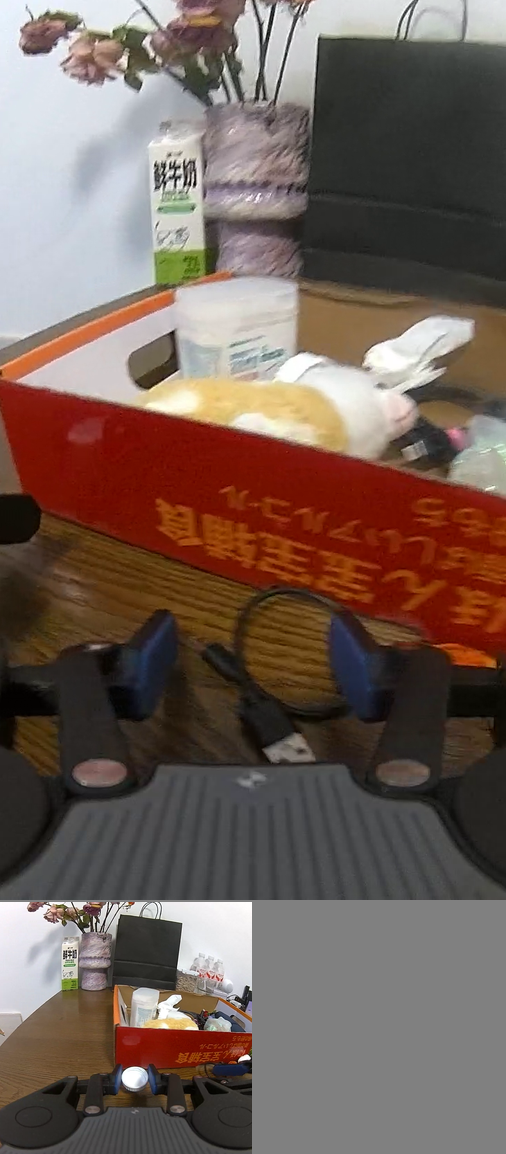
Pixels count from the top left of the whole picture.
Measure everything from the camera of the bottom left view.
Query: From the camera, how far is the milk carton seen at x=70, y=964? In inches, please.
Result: 20.7 in.
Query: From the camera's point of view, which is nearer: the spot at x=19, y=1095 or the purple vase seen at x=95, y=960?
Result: The spot at x=19, y=1095.
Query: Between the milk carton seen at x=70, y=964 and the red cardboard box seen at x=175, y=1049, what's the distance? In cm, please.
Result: 53.7 cm.
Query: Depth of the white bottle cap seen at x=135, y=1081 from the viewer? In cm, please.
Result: 13.4 cm.
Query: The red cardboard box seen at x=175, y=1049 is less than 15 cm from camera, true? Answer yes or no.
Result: No.
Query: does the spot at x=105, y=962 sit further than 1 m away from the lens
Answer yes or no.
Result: No.
